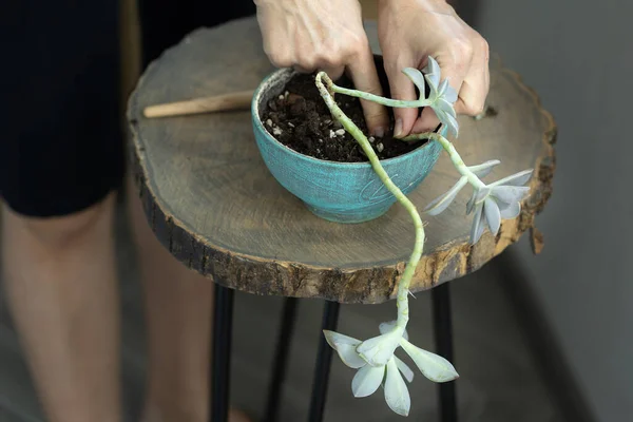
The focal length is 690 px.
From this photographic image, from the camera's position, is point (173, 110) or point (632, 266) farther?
point (632, 266)

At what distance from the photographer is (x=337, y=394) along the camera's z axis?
131 centimetres

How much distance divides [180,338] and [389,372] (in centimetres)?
69

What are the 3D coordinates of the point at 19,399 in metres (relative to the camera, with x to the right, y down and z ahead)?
(-0.56, 0.35, 1.30)

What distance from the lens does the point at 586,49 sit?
1.12m

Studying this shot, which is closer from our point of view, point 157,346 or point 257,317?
point 157,346

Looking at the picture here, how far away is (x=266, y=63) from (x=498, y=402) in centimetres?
80

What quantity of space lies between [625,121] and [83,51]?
0.79 meters

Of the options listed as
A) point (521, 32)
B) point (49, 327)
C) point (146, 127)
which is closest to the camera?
point (146, 127)

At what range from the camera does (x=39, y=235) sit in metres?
0.97

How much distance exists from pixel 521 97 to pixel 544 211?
50 cm

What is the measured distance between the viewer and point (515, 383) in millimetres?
1344

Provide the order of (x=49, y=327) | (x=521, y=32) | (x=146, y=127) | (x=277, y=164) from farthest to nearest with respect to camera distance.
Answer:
(x=521, y=32)
(x=49, y=327)
(x=146, y=127)
(x=277, y=164)

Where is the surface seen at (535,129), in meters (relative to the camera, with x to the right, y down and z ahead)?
(0.26, -0.10, 0.83)

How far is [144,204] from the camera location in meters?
0.76

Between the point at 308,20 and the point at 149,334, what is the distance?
2.27 feet

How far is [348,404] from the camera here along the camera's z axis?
51.0 inches

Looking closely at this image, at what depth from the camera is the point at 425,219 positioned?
71cm

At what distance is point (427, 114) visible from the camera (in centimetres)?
65

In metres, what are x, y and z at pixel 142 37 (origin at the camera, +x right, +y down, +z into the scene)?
(-0.27, -0.27, 1.07)

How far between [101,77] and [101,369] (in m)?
0.51

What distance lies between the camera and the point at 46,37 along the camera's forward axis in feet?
2.72

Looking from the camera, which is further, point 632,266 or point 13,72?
point 632,266
